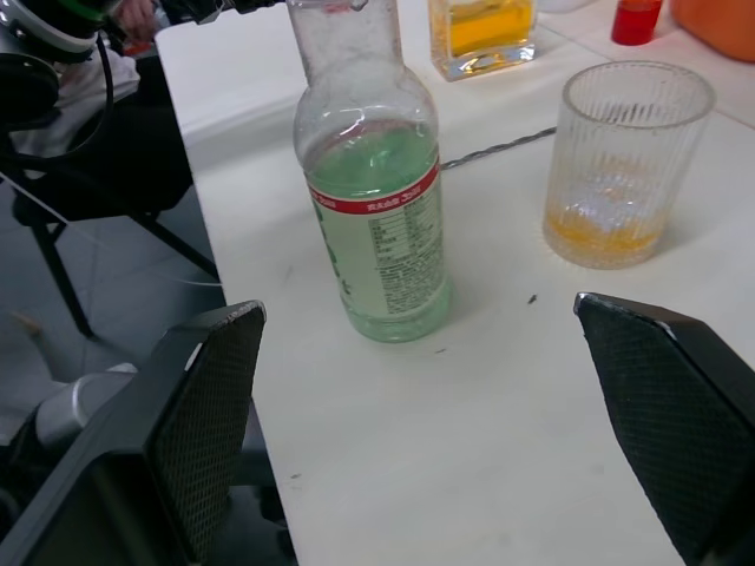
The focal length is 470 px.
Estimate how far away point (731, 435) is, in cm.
6.0
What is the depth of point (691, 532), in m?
0.067
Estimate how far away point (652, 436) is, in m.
0.076
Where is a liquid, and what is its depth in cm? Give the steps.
Location: (480, 35)
Endpoints: (432, 40), (530, 40)
Size in pixels = 530 - 432 = 98 px
Physical size ≈ 9.1 cm
Depth = focal length × physical size / size in pixels = 470 × 9.1 / 98 = 43.6 cm
